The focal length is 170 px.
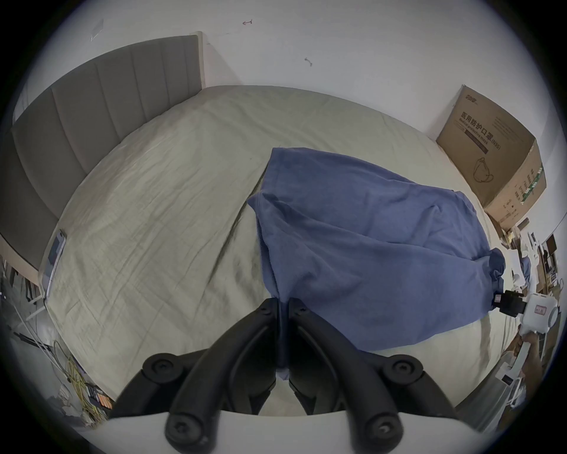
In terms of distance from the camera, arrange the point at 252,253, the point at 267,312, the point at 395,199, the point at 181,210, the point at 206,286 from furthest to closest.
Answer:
the point at 395,199 > the point at 181,210 > the point at 252,253 > the point at 206,286 > the point at 267,312

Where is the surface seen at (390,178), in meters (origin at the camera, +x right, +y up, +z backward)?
(0.216, 0.100, -0.286)

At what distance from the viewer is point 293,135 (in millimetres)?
347

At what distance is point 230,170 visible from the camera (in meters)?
0.261

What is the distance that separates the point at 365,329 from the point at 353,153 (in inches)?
13.49

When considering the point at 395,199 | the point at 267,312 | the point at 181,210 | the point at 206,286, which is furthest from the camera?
the point at 395,199

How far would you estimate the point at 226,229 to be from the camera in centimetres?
20.1

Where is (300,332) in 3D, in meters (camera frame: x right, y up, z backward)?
(0.008, -0.052, -0.073)

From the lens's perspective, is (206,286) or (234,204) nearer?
(206,286)

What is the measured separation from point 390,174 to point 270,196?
10.06 inches

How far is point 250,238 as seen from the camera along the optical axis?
19.8 cm

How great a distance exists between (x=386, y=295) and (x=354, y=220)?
0.108m

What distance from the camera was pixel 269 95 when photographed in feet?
1.817

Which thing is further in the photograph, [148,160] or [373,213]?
[148,160]

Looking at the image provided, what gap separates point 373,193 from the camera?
255 millimetres

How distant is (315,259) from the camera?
0.172m

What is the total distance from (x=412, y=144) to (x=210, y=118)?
722 millimetres

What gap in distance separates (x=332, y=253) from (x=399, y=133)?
2.243ft

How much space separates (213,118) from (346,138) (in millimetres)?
369

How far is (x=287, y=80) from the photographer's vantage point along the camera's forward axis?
0.672 m

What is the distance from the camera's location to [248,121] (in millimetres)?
375

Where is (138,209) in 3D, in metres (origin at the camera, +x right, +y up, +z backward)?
(-0.235, 0.030, -0.203)

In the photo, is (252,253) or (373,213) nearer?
(252,253)
